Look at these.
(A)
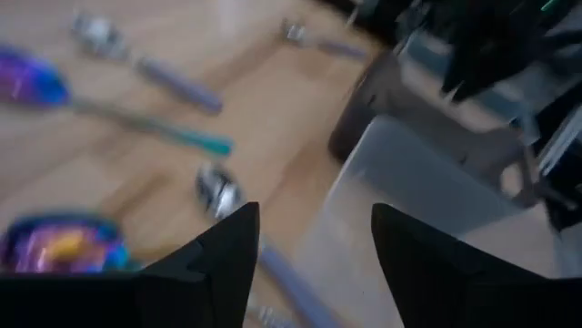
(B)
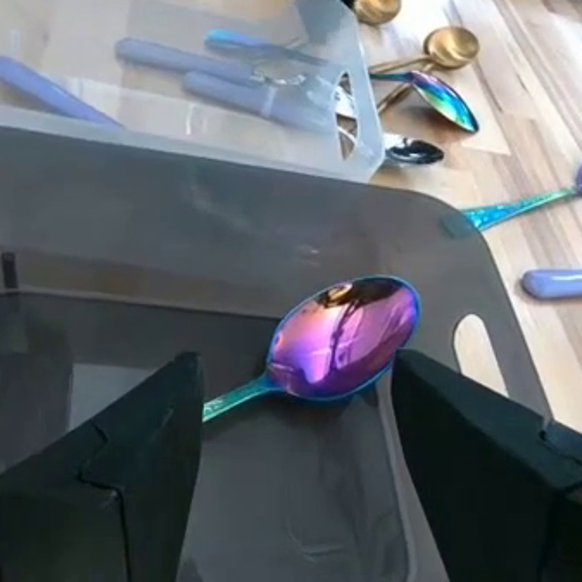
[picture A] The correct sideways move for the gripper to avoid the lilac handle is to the right.
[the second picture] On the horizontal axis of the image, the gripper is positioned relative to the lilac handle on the left.
